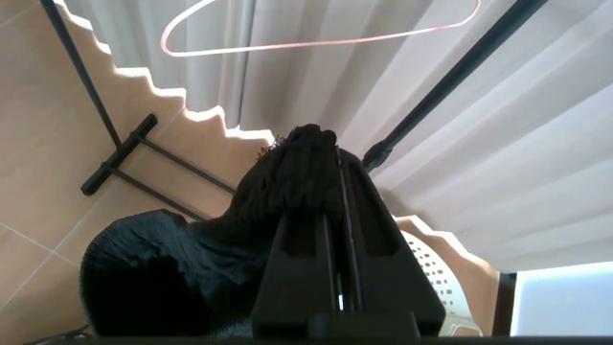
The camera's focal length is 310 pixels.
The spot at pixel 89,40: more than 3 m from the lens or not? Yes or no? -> no
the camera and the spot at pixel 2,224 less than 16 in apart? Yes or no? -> no
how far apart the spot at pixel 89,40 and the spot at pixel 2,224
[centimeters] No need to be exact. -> About 77 cm apart.
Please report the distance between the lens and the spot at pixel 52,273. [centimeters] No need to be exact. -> 96 cm, roughly.
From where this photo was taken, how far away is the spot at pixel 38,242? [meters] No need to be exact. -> About 0.98 m.
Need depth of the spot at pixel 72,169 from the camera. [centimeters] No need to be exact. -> 108 cm or so.
